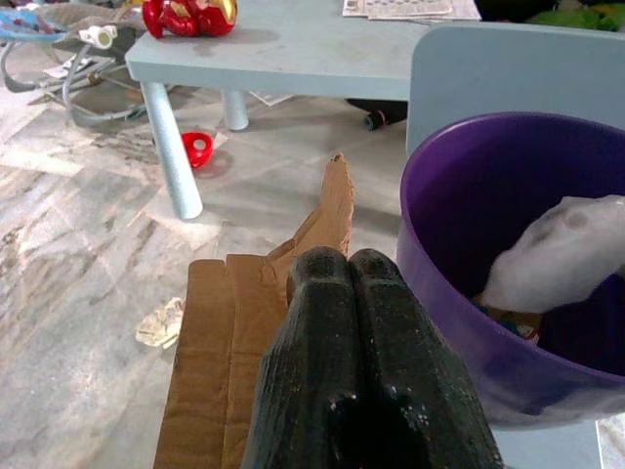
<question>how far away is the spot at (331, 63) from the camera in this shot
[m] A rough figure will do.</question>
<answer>0.76 metres from the camera.</answer>
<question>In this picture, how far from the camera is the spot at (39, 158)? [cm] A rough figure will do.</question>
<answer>The camera is 131 centimetres from the spot at (39, 158).</answer>
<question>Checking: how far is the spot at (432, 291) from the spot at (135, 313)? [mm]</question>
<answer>841 millimetres</answer>
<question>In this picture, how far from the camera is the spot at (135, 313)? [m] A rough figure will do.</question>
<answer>0.94 metres from the camera.</answer>
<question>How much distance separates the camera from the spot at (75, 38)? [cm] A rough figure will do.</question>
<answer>I'd estimate 125 centimetres.</answer>
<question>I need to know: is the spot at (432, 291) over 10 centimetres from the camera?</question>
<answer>yes</answer>
